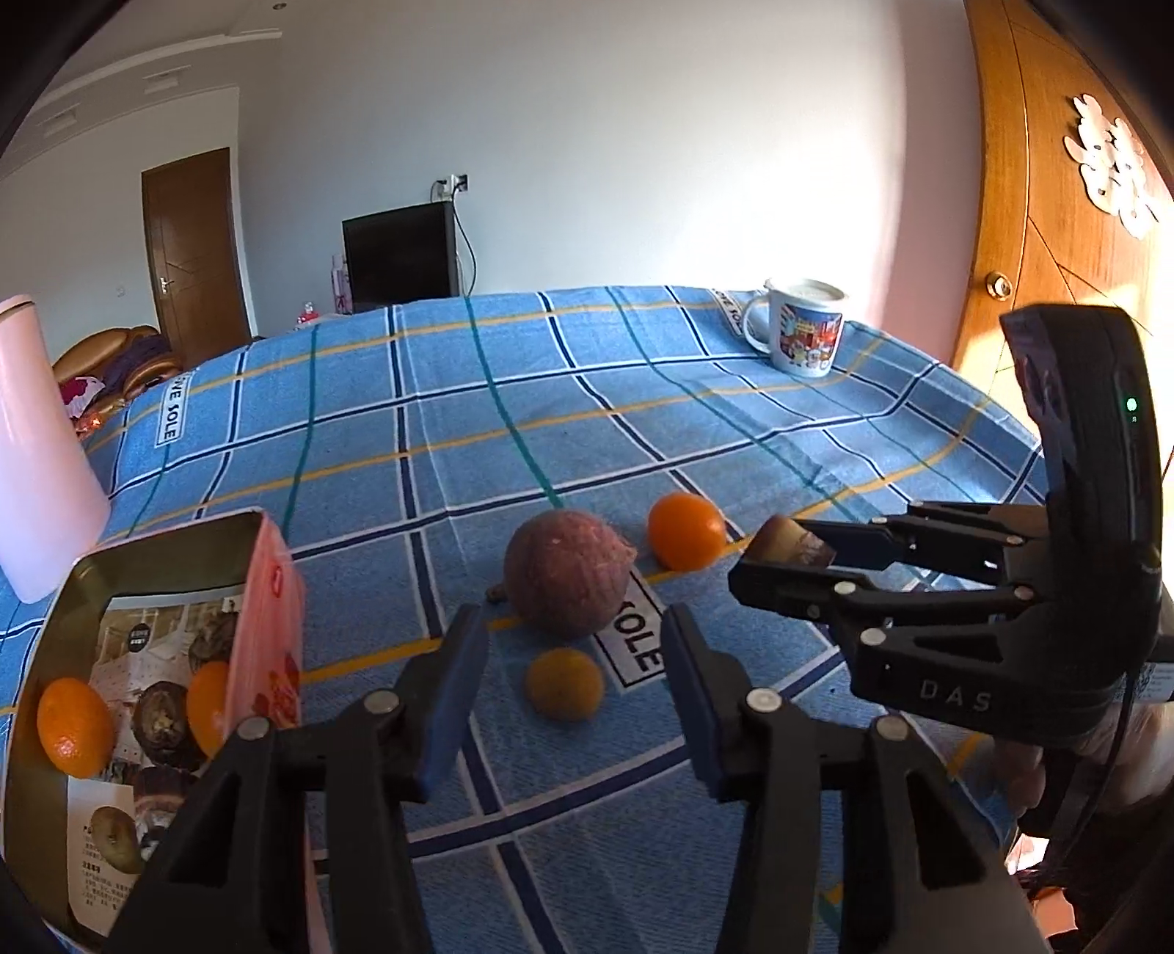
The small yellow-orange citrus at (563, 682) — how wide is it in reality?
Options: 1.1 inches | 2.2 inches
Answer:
1.1 inches
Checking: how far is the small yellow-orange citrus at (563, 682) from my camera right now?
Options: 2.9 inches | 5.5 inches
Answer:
5.5 inches
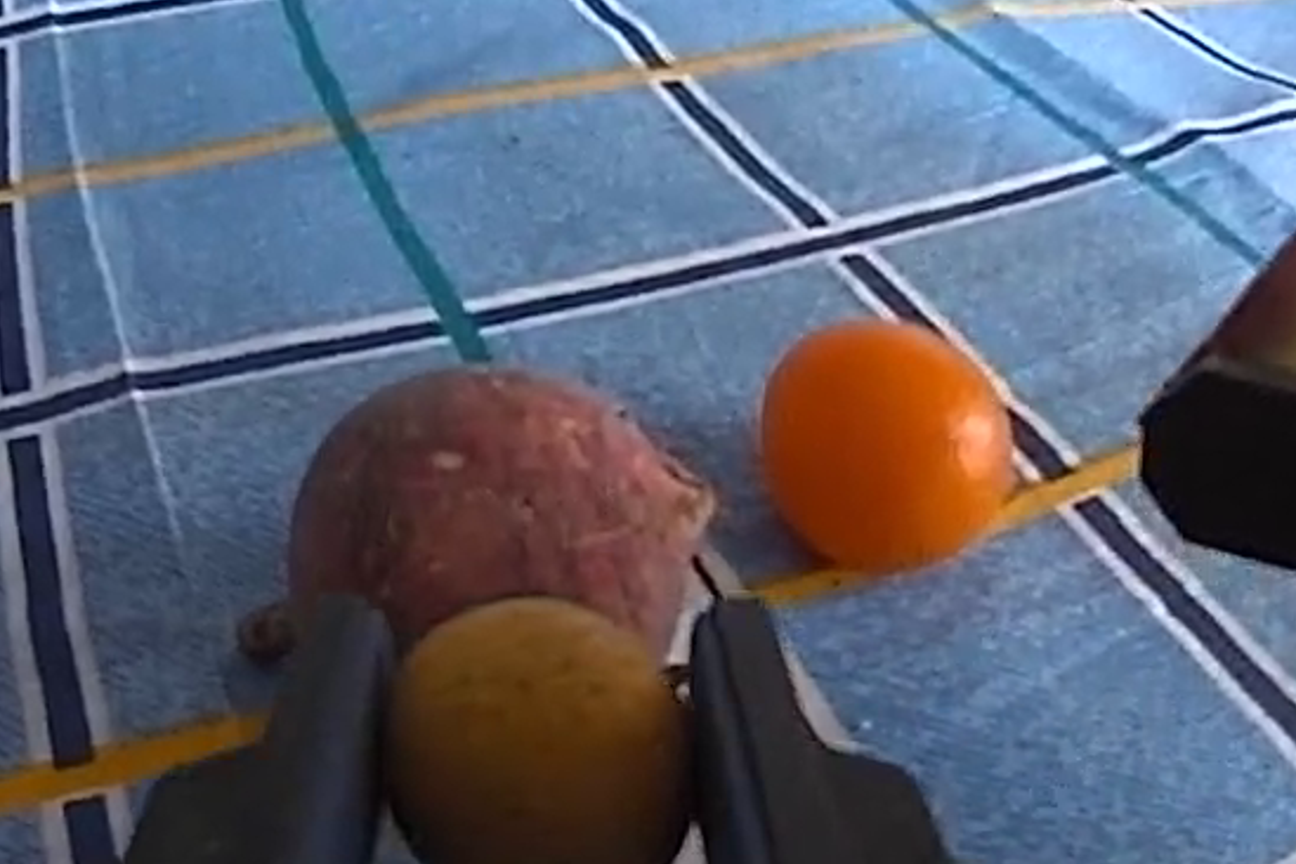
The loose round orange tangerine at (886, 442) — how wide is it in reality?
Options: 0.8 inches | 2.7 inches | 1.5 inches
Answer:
1.5 inches
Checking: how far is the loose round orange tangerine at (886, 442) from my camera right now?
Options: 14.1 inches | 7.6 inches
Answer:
7.6 inches
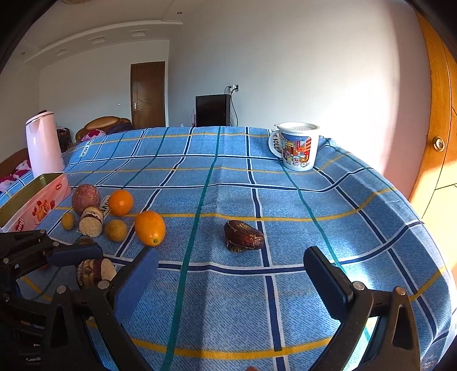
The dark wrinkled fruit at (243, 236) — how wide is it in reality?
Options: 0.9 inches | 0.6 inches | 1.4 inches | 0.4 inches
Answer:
1.4 inches
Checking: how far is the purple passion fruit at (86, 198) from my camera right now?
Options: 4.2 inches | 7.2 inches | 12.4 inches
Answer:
7.2 inches
